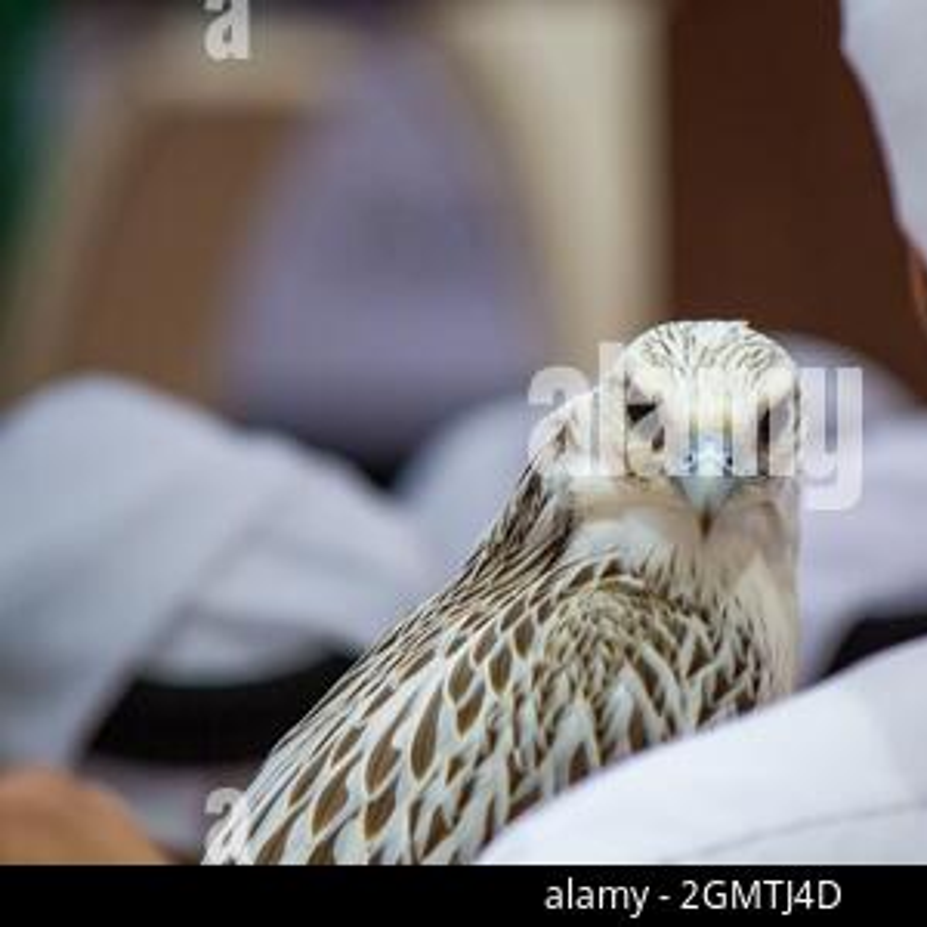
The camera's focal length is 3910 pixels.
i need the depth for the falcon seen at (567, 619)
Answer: That's 115.1 centimetres.
